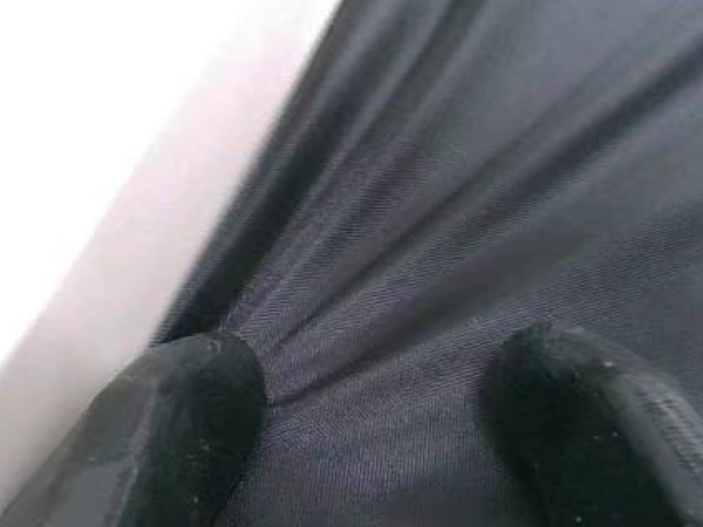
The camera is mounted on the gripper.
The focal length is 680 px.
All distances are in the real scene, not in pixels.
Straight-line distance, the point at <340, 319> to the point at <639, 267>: 5 cm.
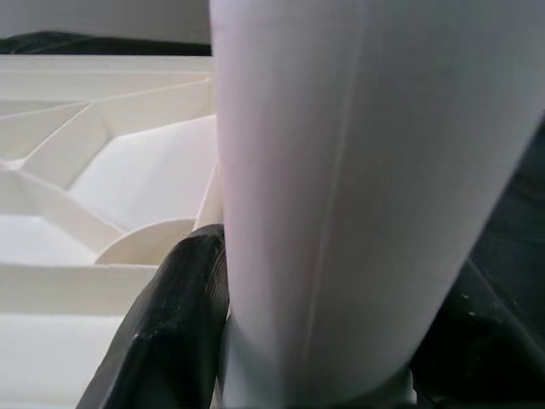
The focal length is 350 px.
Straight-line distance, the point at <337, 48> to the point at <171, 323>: 5 cm.
